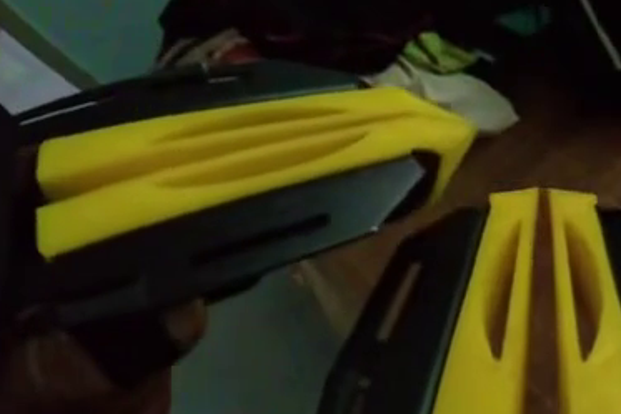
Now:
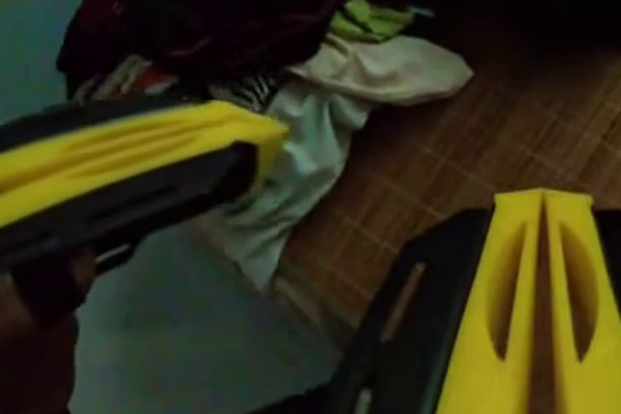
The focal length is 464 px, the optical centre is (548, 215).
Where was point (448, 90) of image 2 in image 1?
[494, 129]
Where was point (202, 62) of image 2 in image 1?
[290, 51]
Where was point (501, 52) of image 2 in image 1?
[546, 106]
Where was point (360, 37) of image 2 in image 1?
[427, 66]
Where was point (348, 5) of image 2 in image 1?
[423, 37]
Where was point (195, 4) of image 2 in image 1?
[295, 2]
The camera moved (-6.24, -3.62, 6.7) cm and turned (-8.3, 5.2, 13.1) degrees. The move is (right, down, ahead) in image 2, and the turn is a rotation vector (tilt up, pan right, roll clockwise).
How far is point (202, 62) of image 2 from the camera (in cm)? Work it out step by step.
Match in image 1: (290, 51)
Lens distortion: too large to triangulate
Depth by eye ≈ 55.1 cm
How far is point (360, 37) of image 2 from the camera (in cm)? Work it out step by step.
Match in image 1: (427, 66)
Lens distortion: too large to triangulate
Depth by eye ≈ 68.9 cm
